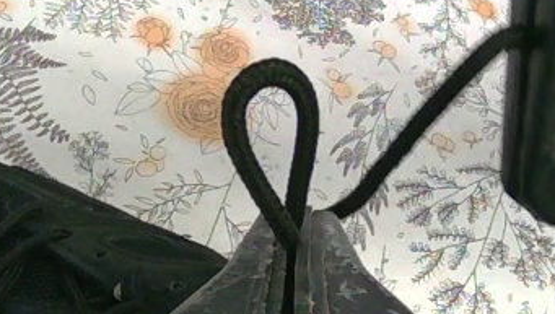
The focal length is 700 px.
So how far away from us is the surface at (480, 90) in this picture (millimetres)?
413 mm

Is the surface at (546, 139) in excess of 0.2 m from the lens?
no

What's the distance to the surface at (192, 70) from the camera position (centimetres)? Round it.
37 cm

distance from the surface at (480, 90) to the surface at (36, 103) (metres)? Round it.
0.25 m

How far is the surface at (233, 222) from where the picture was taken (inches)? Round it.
13 in

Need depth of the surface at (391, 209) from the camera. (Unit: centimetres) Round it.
35 cm

